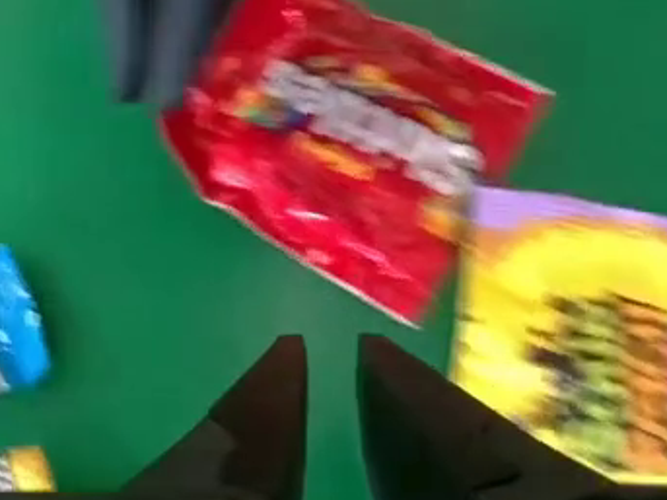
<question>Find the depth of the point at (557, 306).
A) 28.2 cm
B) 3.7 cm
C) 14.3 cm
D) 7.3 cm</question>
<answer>C</answer>
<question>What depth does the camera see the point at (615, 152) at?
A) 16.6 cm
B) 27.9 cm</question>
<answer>A</answer>
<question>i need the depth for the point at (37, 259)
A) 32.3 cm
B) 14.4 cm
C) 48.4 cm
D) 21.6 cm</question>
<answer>B</answer>
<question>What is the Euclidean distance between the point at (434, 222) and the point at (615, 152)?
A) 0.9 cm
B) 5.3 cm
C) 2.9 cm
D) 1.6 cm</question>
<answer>B</answer>
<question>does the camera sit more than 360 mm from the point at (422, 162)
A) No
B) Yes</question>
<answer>A</answer>
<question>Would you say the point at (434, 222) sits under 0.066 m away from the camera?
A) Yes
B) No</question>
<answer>B</answer>
